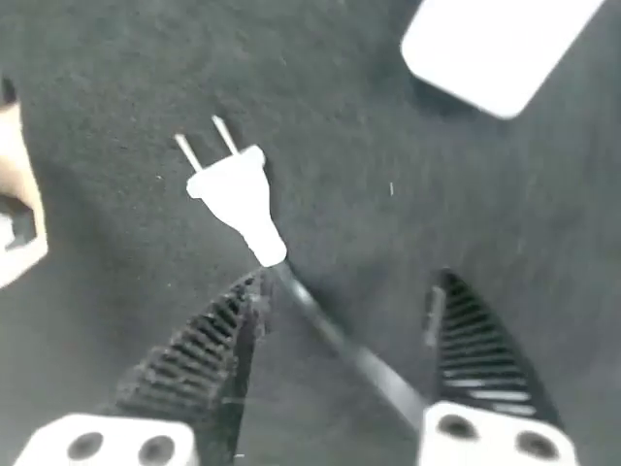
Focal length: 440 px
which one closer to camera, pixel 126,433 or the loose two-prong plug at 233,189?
Pixel 126,433, I think.

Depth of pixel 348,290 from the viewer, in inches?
Somewhere near 6.4 in.

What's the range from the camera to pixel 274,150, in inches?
5.6 in or so.

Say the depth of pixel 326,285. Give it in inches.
About 6.4 in.

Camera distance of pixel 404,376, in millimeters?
It's 179 mm away.

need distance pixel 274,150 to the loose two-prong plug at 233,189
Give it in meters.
It comes to 0.019 m.

